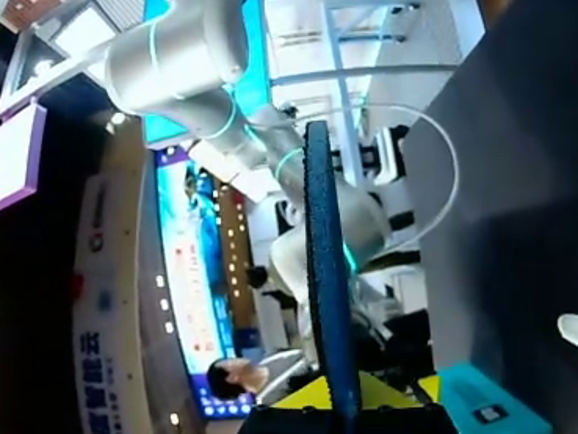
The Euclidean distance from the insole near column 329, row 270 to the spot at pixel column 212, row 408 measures 7.8 meters.
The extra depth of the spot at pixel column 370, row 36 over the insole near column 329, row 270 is 2.8 meters.
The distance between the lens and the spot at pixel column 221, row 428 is 6.3 meters.
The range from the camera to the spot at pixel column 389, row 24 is 2.9 meters.
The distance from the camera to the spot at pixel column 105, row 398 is 4.6 meters.
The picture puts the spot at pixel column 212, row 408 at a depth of 6.4 meters.
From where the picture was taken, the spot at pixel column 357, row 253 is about 0.5 meters away.
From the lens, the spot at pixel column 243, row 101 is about 1.5 meters away.
